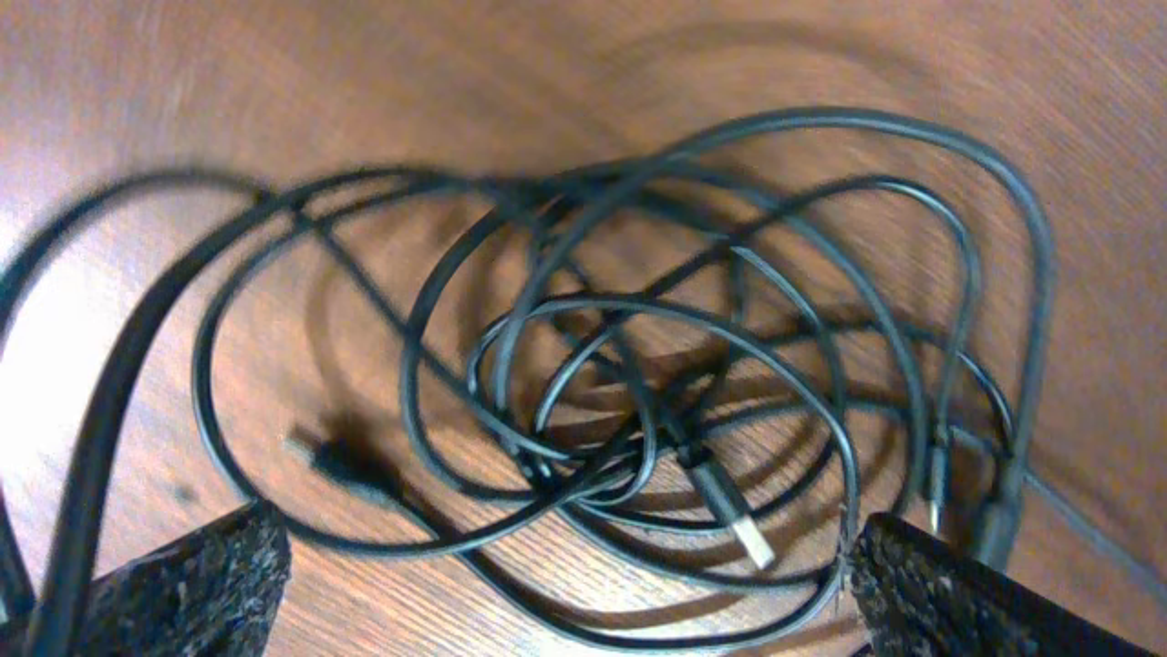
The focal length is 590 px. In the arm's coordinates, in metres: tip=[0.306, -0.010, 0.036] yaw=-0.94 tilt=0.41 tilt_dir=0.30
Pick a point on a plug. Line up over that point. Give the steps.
Plug: at (712, 480)
Spot straight below the gripper: (554, 462)
Offset right in the image ≈ 0.037 m
Offset up in the image ≈ -0.005 m
Image right, in the arm's axes = (cos(yaw), sin(yaw)) = (cos(-0.94), sin(-0.94)) = (0.590, -0.808)
Image up, in the arm's axes = (-sin(yaw), cos(yaw)) = (0.808, 0.590)
Move = offset right × image right + offset up × image up = 0.037 × (0.590, -0.808) + (-0.005) × (0.808, 0.590) = (0.018, -0.033) m
Target = tip + move = (0.306, -0.010) + (0.018, -0.033) = (0.324, -0.043) m
Distance to move = √(0.018² + (-0.033)²) = 0.038 m
Lined up before the move (within 0.02 m)? 0.038 ≥ 0.02, so no
